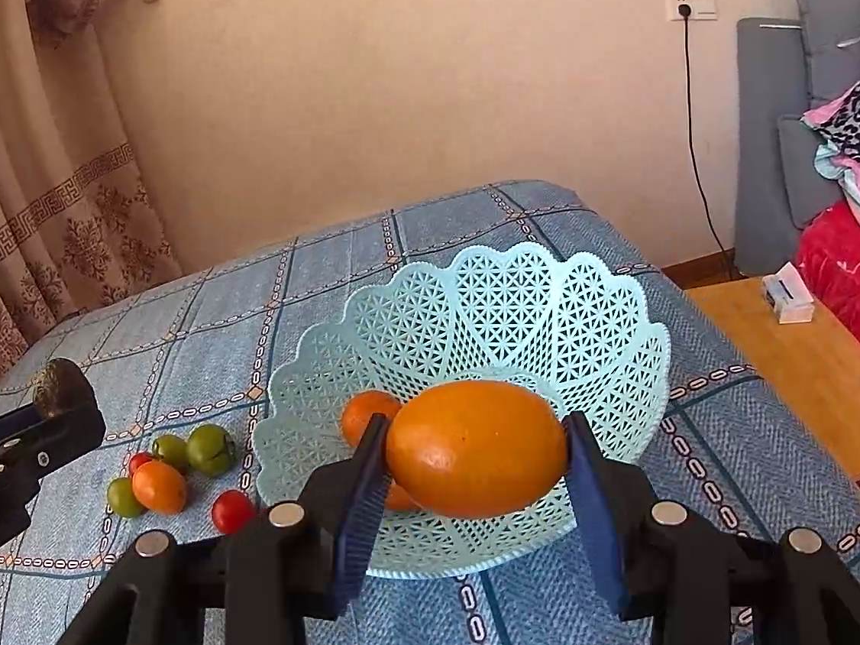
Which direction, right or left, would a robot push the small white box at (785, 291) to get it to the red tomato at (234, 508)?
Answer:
left
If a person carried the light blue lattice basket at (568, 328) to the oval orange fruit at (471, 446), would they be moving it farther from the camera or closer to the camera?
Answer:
closer
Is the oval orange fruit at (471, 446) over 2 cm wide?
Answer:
Yes
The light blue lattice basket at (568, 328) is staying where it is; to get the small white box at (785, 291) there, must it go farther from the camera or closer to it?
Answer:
closer
